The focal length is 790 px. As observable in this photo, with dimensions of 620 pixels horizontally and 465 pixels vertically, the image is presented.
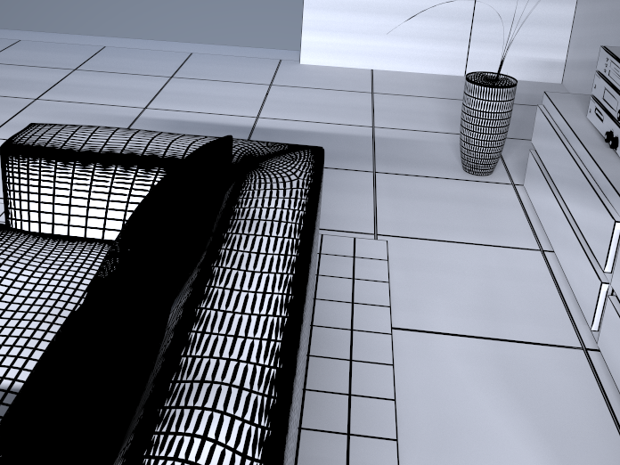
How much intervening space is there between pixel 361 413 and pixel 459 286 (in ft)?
2.49

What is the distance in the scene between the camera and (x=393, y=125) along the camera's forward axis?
4091mm

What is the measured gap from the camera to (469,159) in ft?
11.4

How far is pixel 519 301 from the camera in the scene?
2629 mm

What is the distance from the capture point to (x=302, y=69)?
4953 mm

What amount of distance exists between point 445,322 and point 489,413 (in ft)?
1.34

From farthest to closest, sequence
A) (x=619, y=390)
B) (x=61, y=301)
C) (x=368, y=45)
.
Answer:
(x=368, y=45), (x=619, y=390), (x=61, y=301)

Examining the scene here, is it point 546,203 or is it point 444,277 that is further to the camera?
point 546,203

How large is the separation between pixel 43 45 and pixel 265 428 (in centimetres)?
452

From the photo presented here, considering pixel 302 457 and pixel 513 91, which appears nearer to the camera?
pixel 302 457

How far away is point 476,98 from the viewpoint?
3.34 metres

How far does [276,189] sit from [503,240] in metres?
1.35

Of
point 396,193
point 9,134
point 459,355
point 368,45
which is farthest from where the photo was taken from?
point 368,45

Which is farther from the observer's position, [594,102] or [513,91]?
[513,91]

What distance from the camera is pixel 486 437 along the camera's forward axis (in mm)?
2048

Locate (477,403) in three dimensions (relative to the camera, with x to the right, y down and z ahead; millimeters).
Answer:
(436, 442, 2158)

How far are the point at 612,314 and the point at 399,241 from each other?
86 cm

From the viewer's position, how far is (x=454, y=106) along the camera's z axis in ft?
14.6

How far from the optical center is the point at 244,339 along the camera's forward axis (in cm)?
138

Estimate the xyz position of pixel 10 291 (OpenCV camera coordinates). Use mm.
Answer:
(-729, 144, 1901)

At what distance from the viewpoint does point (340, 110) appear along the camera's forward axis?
426 centimetres

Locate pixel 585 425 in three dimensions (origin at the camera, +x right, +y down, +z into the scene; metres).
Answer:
(0.70, 0.48, 2.12)

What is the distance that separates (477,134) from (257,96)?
1.45 meters
